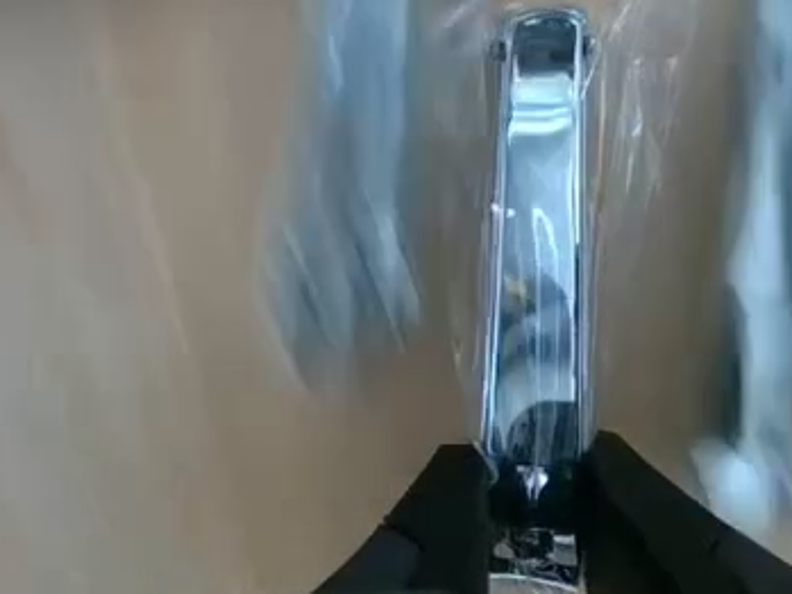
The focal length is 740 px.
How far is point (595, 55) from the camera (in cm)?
10.1
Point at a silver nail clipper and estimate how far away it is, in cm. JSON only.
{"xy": [536, 431], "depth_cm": 9.9}
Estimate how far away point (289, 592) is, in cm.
10.9
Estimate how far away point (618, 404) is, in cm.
10.7
